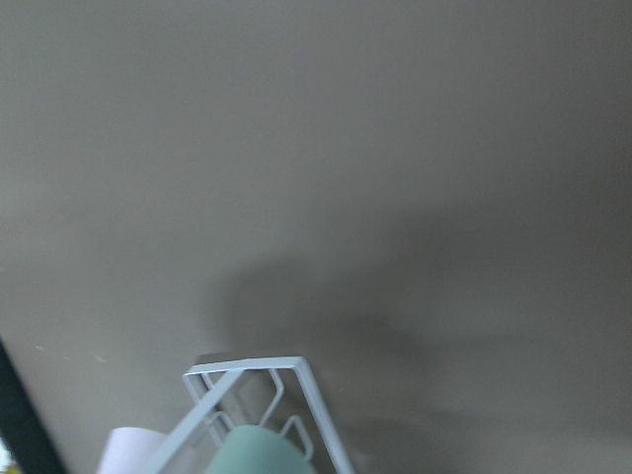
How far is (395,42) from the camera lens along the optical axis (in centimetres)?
26.7

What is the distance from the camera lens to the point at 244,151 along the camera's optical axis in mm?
335

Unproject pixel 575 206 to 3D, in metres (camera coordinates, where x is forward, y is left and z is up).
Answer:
(0.259, -0.146, 0.019)

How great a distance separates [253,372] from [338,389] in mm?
83

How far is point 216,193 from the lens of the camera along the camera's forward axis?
14.12 inches

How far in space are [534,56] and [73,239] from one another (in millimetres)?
421

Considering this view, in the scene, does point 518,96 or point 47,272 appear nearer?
point 518,96

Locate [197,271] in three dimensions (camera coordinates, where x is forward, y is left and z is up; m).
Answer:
(0.398, 0.103, -0.027)

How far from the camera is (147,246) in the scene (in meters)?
0.411

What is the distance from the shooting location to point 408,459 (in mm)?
378

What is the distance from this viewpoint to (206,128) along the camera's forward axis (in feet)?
1.118

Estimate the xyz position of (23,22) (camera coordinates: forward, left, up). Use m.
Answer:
(0.376, 0.242, 0.180)

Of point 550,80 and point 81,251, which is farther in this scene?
point 81,251

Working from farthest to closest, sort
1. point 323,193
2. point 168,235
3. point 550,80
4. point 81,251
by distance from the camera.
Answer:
1. point 81,251
2. point 168,235
3. point 323,193
4. point 550,80

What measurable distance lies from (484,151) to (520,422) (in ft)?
0.636

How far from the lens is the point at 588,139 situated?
245 millimetres

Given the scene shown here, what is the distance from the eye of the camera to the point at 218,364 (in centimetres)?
42.6

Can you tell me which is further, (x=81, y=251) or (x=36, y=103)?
(x=81, y=251)

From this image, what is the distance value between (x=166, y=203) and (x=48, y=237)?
0.170 m

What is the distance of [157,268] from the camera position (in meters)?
0.417

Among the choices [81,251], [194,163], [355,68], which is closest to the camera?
[355,68]

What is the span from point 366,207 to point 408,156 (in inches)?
1.78

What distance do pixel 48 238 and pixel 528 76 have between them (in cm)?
45.2
